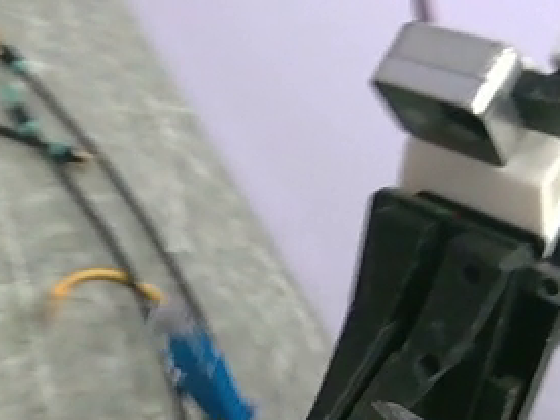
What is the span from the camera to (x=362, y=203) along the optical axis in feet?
2.893

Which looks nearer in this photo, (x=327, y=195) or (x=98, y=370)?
(x=98, y=370)

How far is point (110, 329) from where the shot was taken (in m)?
0.526

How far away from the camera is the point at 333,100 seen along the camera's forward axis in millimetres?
885

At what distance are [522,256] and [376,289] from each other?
48mm

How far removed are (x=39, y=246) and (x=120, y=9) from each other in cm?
45.6

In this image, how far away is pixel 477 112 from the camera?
0.255 metres

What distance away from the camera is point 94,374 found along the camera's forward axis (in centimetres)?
48.3

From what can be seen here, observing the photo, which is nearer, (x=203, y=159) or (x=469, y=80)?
(x=469, y=80)

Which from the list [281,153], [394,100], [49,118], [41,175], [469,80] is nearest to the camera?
[469,80]

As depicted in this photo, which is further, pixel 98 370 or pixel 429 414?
pixel 98 370

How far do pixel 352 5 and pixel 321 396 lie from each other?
65.8 centimetres

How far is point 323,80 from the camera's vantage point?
2.912 ft

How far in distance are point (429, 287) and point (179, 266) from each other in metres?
0.399

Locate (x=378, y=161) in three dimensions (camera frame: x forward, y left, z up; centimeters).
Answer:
(87.1, -10.0, 4.9)

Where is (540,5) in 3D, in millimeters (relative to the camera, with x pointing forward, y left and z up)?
(812, -239, 187)

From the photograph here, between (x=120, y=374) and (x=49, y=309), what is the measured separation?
0.064 metres

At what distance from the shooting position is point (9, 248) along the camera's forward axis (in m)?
0.489

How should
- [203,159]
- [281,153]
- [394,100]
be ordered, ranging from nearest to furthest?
[394,100] < [203,159] < [281,153]

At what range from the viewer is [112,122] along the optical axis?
0.717 meters

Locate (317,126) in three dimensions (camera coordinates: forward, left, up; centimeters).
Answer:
(89.3, -3.8, 8.7)

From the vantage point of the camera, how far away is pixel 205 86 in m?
0.936

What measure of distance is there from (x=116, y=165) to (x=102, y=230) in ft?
0.342
